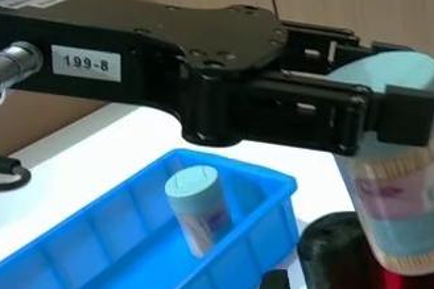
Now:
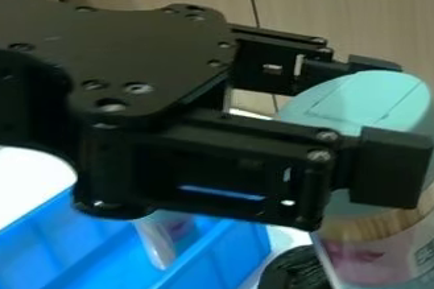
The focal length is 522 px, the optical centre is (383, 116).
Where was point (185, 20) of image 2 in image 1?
[246, 15]
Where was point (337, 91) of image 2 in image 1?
[363, 67]
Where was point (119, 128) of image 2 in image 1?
[219, 79]
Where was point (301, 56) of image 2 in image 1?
[334, 42]
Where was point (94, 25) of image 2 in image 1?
[182, 21]
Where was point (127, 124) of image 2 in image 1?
[224, 76]
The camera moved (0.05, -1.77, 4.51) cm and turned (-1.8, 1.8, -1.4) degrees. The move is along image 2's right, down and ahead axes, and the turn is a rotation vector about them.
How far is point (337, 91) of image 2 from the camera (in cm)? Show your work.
In image 1: (363, 67)
Lens distortion: small
Corrected for the turn = (363, 67) rotated by (1.8, -1.8, 1.4) degrees = (348, 50)
Shift in y = 50 - 91 = -41 px
Pixels from centre = 50 - 116 = -66 px
Depth = (focal length · move down - pixels from centre · move ahead) / shift = (522 · (-1.77) - (-66) · 4.51) / (-41) = (-923.94 - (-297.66)) / (-41) = -626.28 / (-41) = 15.3 cm
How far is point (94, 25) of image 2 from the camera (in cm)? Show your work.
In image 1: (182, 21)
Lens distortion: small
Corrected for the turn = (182, 21) rotated by (1.8, -1.8, 1.4) degrees = (164, -3)
Shift in x = 164 - 94 = 70 px
Pixels from centre = 164 - 383 = -219 px
Depth = (focal length · move right - pixels from centre · move ahead) / shift = (522 · 0.05 - (-219) · 4.51) / 70 = (26.1 - (-987.69)) / 70 = 1013.79 / 70 = 14.5 cm
